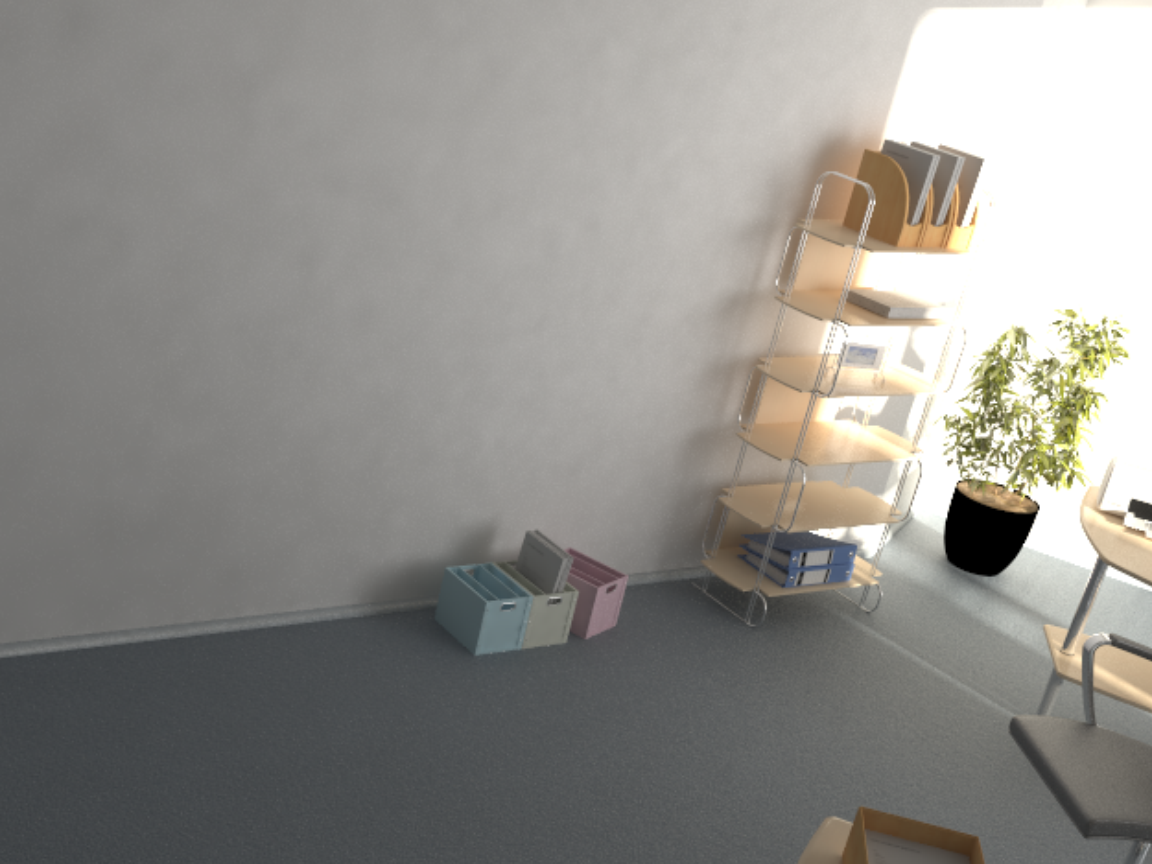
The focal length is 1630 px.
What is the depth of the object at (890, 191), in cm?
538.2
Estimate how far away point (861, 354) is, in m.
5.577
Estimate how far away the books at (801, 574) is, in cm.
593.9
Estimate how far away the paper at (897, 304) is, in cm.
559.9
